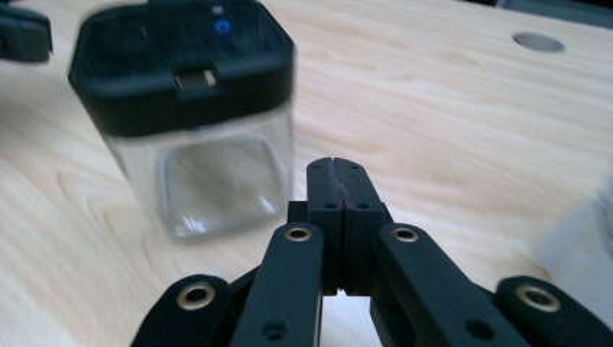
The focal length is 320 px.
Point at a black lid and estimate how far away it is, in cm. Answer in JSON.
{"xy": [145, 80], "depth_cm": 9.5}
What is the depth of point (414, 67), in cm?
28.2
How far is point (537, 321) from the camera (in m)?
0.05
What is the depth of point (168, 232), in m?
0.15
